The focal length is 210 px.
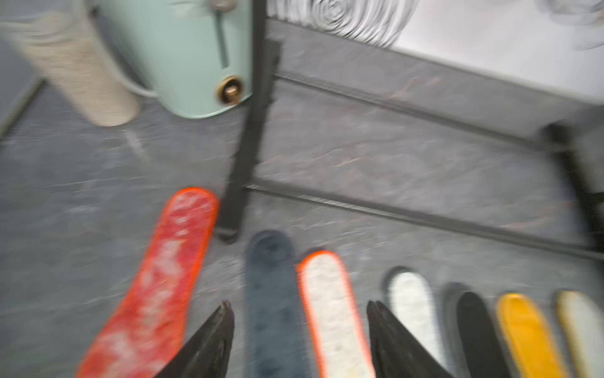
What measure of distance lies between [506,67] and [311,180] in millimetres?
571

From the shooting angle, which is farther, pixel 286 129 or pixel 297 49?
pixel 297 49

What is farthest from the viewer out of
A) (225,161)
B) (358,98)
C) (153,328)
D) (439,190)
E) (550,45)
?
(550,45)

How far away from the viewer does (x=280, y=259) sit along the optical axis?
25.2 centimetres

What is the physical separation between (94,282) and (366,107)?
0.419m

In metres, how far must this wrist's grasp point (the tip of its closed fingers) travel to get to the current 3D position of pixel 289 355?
0.166

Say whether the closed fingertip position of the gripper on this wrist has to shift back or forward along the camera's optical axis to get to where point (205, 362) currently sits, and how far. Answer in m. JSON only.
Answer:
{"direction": "back", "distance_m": 0.028}

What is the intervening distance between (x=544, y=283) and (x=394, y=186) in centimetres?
25.1

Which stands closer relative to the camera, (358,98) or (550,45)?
(358,98)

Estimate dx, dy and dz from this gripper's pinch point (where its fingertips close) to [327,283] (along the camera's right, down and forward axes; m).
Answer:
(0.032, 0.050, 0.151)

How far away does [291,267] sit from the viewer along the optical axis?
251 millimetres

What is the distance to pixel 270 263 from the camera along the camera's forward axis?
248 millimetres

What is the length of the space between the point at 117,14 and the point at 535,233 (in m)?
0.593

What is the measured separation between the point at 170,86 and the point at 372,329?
0.914 ft

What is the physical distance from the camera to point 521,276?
0.303 meters

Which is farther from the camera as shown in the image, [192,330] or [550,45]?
[550,45]

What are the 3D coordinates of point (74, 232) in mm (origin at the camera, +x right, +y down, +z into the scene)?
(-240, 42, 224)

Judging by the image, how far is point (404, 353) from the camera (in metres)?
0.064

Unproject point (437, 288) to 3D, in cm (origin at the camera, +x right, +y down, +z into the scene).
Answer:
(18.0, 11.9, 27.5)

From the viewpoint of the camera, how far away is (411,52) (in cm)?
47.9

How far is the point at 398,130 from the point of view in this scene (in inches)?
14.20

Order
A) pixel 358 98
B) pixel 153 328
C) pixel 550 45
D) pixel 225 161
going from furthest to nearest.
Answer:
1. pixel 550 45
2. pixel 358 98
3. pixel 225 161
4. pixel 153 328

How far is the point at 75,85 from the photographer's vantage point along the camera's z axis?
215mm

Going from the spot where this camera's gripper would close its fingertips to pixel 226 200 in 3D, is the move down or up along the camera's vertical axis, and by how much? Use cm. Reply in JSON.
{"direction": "up", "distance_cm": 4.0}

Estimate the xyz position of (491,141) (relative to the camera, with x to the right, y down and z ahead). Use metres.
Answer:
(0.357, -0.087, 0.393)

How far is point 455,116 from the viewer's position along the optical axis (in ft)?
1.312

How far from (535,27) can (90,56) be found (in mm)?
748
